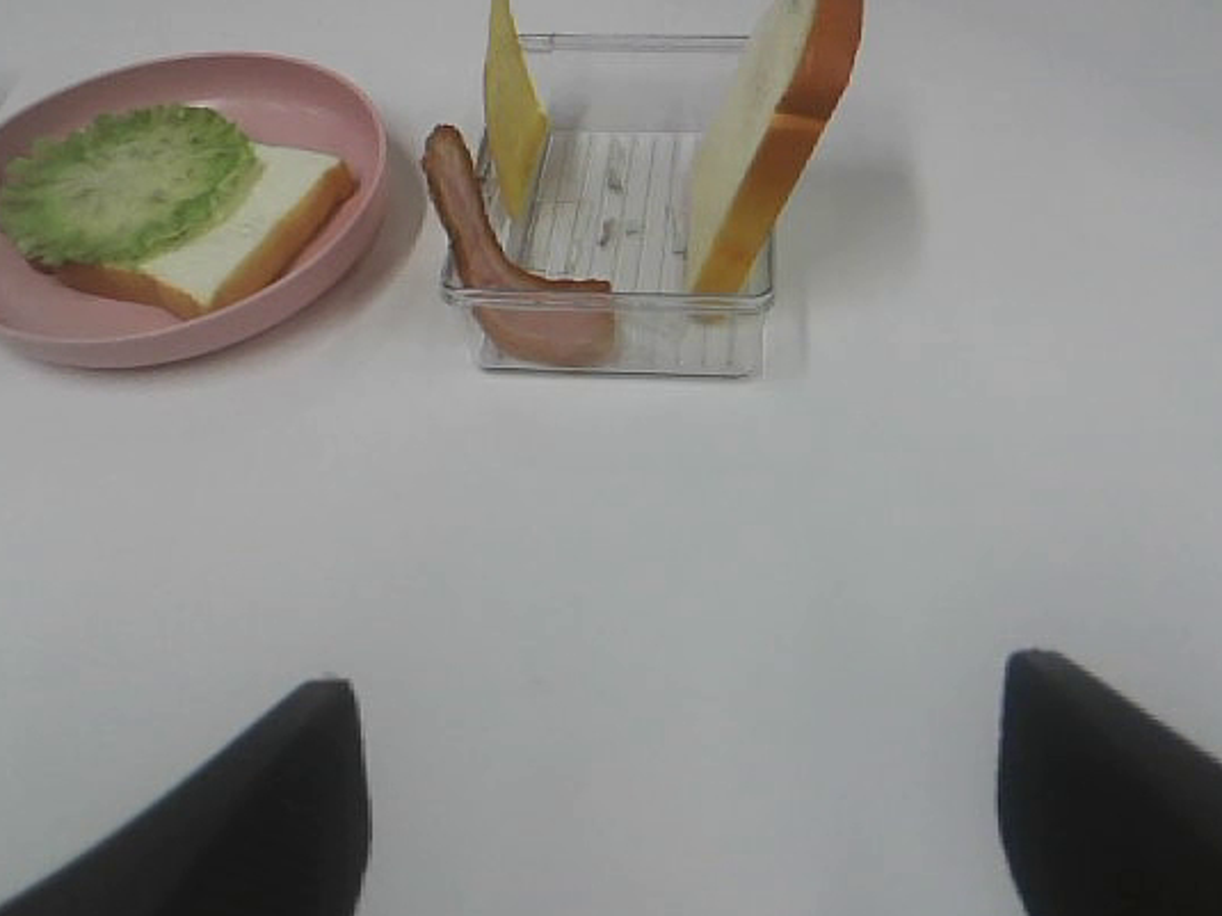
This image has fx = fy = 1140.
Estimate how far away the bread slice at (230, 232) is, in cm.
50.8
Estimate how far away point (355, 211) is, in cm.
54.0
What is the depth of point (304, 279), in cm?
48.5
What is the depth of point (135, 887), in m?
0.079
